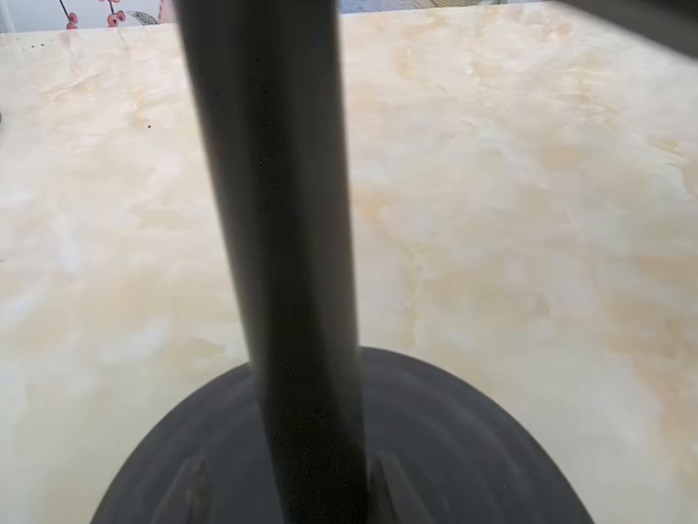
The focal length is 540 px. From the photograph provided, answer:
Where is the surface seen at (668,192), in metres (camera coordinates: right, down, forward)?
(0.135, -0.030, 0.245)

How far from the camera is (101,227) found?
23.9 centimetres

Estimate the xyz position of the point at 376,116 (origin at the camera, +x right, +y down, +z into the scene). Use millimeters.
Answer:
(15, -83, 321)

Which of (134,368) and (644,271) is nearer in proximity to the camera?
(134,368)

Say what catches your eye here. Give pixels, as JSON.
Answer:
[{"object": "thin pole", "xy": [262, 133]}]

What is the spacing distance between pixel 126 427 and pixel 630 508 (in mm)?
132

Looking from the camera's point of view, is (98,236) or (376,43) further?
(376,43)

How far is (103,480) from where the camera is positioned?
0.148 meters

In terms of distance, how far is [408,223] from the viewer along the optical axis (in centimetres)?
23.5

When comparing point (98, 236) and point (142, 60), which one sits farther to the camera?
point (142, 60)

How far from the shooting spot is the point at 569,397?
0.550 ft

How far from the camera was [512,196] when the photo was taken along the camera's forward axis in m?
0.248

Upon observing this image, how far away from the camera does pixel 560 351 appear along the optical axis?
180 millimetres

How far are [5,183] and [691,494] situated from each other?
1.020ft

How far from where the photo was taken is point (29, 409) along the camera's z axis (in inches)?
6.49

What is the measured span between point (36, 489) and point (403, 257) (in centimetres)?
14.0

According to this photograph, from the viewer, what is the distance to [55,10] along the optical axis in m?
0.584

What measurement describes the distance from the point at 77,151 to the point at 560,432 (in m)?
0.280
